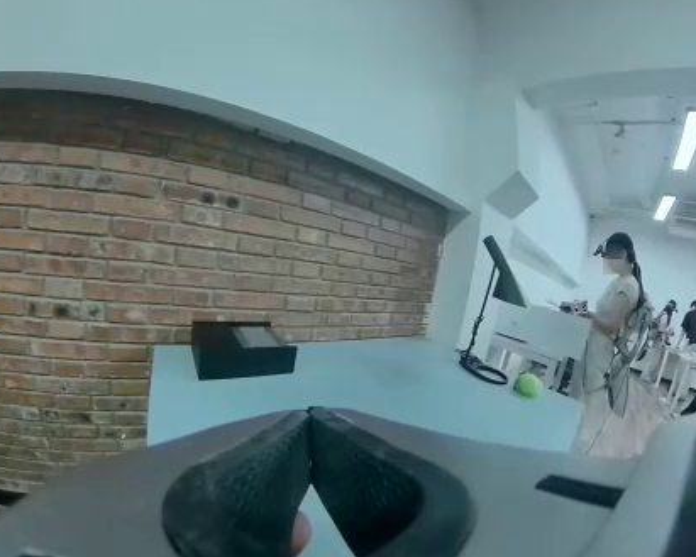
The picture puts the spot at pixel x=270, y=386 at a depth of fifty-six centimetres.
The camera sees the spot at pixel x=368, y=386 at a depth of sixty-seven centimetres.
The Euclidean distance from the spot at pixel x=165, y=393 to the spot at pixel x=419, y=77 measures one hundred thirty-one centimetres.
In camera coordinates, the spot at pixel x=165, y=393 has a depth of forty-one centimetres.
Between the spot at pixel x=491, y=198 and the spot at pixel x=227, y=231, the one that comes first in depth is the spot at pixel x=227, y=231.
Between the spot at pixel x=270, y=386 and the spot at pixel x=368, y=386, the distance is twenty-six centimetres.
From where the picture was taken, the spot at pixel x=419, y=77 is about eighty-seven centimetres away.
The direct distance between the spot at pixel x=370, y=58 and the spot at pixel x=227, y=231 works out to seventy-five centimetres.
